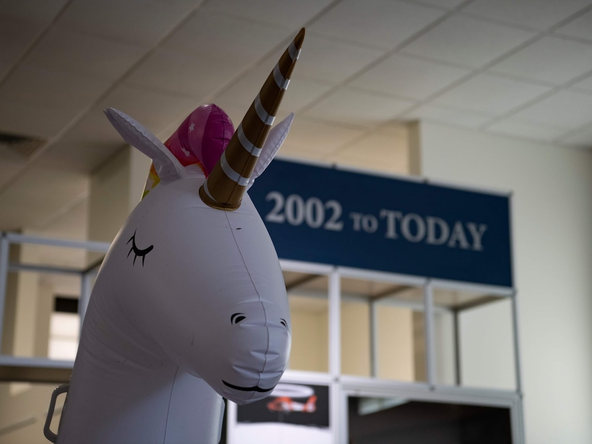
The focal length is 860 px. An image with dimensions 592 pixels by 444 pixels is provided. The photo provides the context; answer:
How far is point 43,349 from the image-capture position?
976cm

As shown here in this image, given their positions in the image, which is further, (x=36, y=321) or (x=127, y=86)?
(x=36, y=321)

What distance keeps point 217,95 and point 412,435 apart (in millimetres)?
2453

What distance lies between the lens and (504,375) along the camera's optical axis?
574cm

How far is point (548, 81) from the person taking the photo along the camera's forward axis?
5353 mm

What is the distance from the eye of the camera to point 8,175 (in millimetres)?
7067

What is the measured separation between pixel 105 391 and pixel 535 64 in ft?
14.6

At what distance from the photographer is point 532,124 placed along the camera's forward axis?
19.8 ft

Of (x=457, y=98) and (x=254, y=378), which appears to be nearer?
(x=254, y=378)

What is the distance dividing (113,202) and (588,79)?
11.3ft

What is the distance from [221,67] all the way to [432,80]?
4.30ft

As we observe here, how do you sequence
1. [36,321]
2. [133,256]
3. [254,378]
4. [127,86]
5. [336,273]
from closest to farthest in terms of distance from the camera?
[254,378] < [133,256] < [336,273] < [127,86] < [36,321]

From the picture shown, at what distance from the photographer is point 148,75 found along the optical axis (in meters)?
5.25

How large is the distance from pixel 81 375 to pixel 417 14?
12.0ft

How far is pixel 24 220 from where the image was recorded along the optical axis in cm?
841

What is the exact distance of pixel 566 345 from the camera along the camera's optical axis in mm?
6043

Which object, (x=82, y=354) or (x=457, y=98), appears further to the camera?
(x=457, y=98)

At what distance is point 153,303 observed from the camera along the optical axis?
1.10 meters

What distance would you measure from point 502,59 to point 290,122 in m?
4.04

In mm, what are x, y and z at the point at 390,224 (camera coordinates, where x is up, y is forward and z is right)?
(-14, 4823, 532)

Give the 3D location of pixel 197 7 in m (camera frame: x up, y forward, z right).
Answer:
(1.11, 4.44, -0.51)

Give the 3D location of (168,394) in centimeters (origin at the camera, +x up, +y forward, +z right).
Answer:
(-24, 119, -18)

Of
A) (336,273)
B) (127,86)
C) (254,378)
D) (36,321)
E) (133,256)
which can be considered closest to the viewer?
(254,378)
